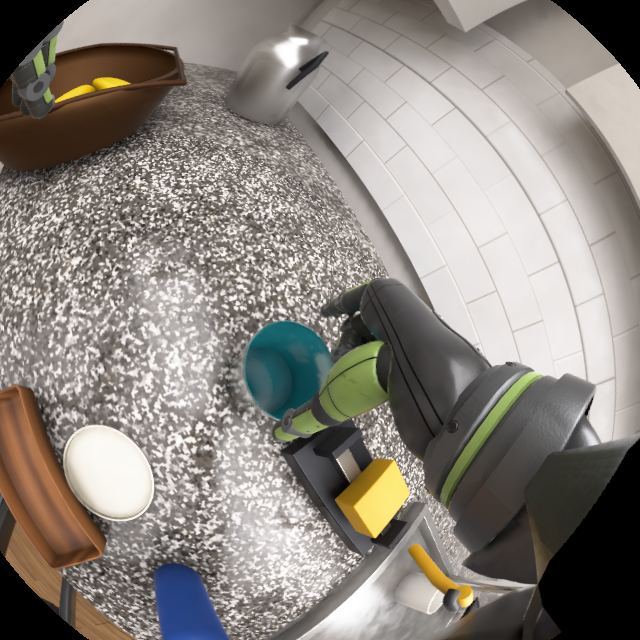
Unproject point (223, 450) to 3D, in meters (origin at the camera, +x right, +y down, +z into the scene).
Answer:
(-0.106, 0.144, 0.221)

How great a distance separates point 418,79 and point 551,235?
1.718 ft

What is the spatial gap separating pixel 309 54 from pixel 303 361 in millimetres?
677

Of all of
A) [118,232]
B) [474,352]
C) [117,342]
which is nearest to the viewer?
[474,352]

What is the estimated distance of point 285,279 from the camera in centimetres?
35.3

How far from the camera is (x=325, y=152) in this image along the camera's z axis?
0.71m

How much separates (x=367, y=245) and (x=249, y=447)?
1.547ft

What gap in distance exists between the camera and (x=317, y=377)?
26.3 centimetres

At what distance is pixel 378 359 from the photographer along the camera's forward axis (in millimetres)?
97

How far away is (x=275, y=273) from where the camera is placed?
345 mm

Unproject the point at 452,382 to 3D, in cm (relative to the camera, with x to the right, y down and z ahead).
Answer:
(4.2, 2.0, 6.6)

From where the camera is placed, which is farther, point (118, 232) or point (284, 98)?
point (284, 98)

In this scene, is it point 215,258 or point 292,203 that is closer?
point 215,258

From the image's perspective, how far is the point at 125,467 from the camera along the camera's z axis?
5.80 inches

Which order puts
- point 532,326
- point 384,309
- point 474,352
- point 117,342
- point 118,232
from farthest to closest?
1. point 532,326
2. point 118,232
3. point 117,342
4. point 384,309
5. point 474,352

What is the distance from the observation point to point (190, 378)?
8.99 inches

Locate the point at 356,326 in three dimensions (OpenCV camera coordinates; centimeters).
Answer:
(2.7, 0.5, 17.6)

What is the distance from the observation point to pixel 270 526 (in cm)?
20.9

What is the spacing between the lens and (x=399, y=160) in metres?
0.51

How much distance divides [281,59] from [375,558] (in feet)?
3.31

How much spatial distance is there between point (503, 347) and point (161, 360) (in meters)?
0.68

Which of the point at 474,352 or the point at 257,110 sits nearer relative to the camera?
the point at 474,352

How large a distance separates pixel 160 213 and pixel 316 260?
26.7cm
